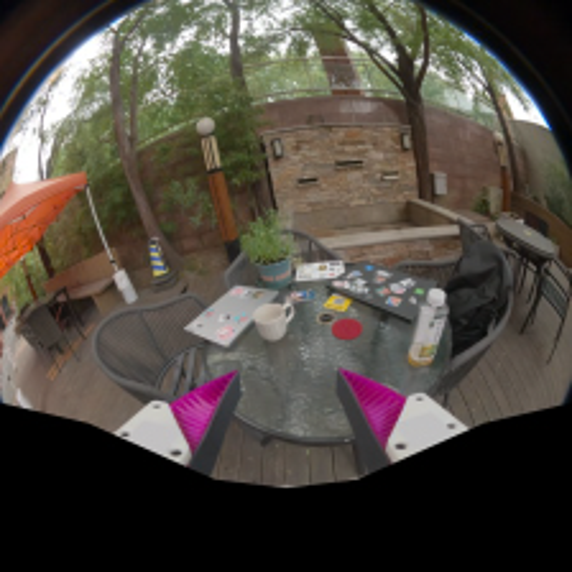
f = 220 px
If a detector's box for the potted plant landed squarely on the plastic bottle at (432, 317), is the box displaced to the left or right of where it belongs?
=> right
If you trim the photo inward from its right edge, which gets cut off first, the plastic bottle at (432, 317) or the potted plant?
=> the plastic bottle
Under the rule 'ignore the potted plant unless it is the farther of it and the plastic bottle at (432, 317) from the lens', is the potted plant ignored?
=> no
